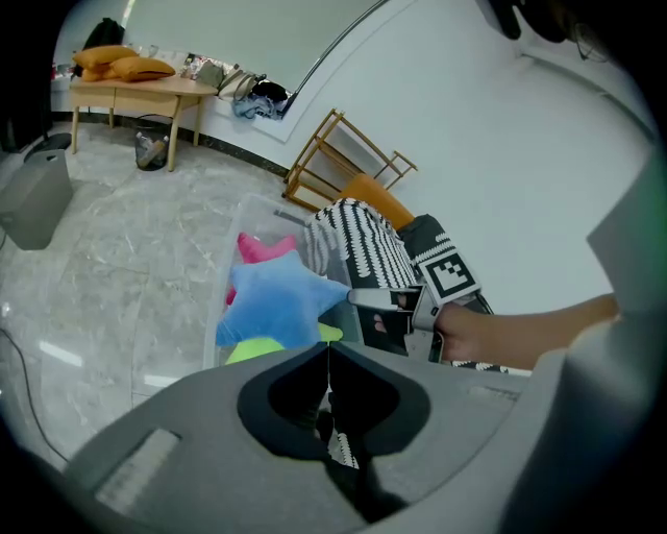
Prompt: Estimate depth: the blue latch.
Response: I don't see a blue latch.

Prompt: Point to a wooden rack.
Response: (349, 156)

